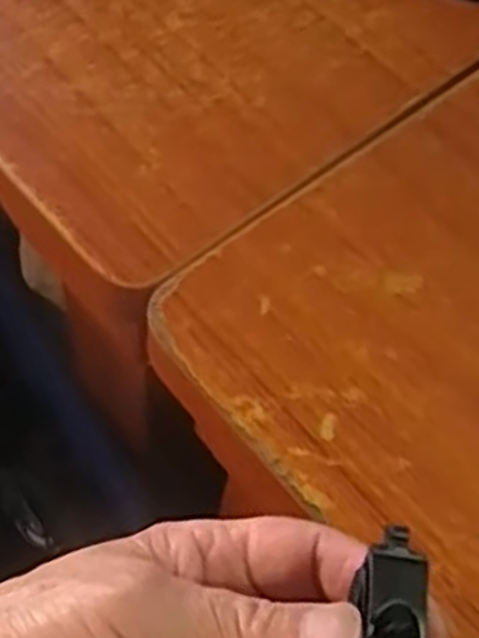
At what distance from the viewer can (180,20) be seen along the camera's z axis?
435mm

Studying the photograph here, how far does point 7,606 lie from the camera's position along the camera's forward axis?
254 mm

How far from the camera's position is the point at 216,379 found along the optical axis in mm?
346

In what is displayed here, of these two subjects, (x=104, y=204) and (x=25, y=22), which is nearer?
(x=104, y=204)

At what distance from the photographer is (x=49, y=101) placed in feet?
1.331

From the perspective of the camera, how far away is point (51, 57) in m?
0.418

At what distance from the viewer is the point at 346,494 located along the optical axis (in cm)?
32.9

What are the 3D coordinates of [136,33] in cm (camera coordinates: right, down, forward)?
(-4.6, -12.5, 43.0)

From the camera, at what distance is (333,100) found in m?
0.420

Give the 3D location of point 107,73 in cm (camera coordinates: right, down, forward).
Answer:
(-5.7, -10.5, 41.6)

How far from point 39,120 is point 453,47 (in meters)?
0.184

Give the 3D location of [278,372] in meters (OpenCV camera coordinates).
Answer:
(0.014, 0.020, 0.350)

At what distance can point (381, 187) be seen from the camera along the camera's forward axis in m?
0.398

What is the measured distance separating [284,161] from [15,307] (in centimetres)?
47.0

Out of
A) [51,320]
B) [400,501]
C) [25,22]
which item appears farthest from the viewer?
[51,320]

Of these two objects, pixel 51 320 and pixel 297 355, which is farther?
pixel 51 320

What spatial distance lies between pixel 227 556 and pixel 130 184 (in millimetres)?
169

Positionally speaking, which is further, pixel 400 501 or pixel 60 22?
pixel 60 22

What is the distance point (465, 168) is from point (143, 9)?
0.159 m

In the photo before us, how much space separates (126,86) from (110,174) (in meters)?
0.046

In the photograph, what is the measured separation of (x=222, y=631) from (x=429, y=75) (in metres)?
0.275

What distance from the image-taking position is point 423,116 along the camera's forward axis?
0.419 m

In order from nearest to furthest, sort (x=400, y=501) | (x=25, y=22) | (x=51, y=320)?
1. (x=400, y=501)
2. (x=25, y=22)
3. (x=51, y=320)
